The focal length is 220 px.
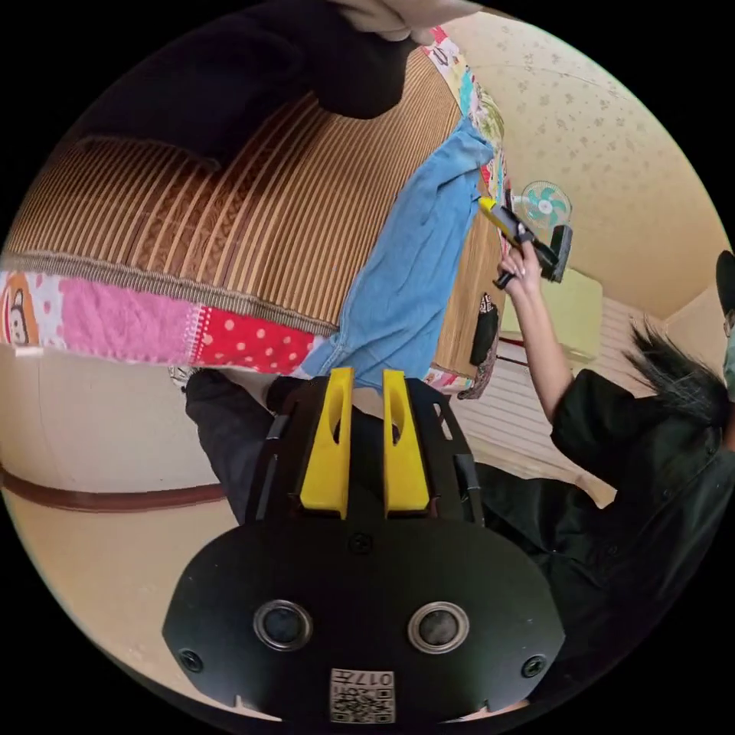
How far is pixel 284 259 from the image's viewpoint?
0.616ft

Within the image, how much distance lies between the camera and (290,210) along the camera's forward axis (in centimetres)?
17.0

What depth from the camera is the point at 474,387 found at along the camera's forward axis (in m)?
1.147

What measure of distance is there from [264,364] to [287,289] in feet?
0.292

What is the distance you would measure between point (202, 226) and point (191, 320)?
0.084m

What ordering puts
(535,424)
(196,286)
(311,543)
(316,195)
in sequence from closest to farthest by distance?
(311,543)
(196,286)
(316,195)
(535,424)

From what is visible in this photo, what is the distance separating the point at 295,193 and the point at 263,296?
0.116m

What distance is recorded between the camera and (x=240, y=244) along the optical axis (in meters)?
0.152

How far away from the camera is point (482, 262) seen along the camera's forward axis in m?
0.745

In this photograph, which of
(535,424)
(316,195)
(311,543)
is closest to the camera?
(311,543)

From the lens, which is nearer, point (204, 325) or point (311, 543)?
point (311, 543)

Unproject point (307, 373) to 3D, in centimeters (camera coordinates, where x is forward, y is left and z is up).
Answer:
(27.9, 8.5, 0.4)

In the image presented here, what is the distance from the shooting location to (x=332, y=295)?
0.811 ft

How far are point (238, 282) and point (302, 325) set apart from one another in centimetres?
8.4

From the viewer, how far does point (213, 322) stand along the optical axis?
0.160 metres

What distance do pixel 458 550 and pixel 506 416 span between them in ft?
9.758

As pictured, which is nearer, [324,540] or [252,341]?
[324,540]

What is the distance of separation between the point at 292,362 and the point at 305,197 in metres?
0.193

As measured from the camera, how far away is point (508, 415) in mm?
2408

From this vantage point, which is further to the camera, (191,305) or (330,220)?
(330,220)

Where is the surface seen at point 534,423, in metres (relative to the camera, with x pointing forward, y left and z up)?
(2.193, -2.035, -0.594)

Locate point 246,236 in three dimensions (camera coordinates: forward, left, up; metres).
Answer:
(0.152, 0.114, 0.126)

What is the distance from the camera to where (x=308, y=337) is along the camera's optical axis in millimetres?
245
